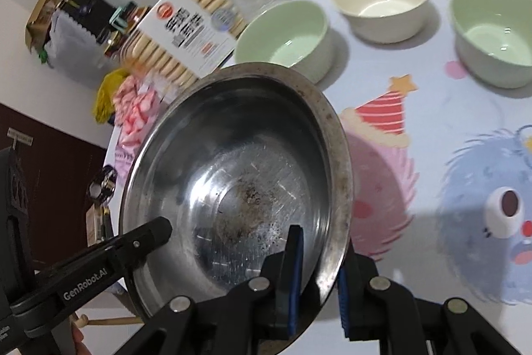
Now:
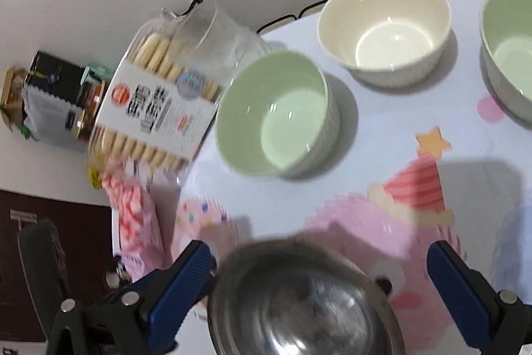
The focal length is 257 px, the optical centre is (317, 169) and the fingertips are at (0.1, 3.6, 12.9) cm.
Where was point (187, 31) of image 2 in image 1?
out of view
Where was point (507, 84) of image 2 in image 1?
[467, 45]
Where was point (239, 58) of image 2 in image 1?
[268, 4]
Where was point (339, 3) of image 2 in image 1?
out of view
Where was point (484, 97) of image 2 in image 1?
[453, 60]
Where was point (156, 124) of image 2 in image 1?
[185, 42]
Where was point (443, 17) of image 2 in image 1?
out of view
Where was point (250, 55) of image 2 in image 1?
[277, 2]
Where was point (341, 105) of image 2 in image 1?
[337, 51]
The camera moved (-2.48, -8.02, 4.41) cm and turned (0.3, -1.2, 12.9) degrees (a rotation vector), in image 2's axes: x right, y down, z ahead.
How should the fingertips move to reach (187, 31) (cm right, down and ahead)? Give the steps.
Same point in image 1: out of view, so can't triangulate
Depth by eye ≈ 20.9 cm
Right of the camera ≈ -13.2 cm
Down from the camera ≈ -14.0 cm
From the fingertips = (right, down, depth) - fingertips = (-13.2, -14.0, 20.9) - (0.1, 3.6, 12.9) = (-13.3, -17.6, 8.0) cm
Between the fingers? no
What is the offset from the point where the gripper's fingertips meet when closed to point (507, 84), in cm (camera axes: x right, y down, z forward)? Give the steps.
Same point in image 1: (467, 45)
Lens distortion: too large to triangulate
Depth by eye ≈ 12.7 cm
Right of the camera ≈ 12.4 cm
Down from the camera ≈ -5.5 cm
From the fingertips = (right, down, depth) - fingertips = (12.4, -5.5, 12.7) - (0.1, 3.6, 12.9) = (12.3, -9.1, -0.2) cm
Between the fingers? no
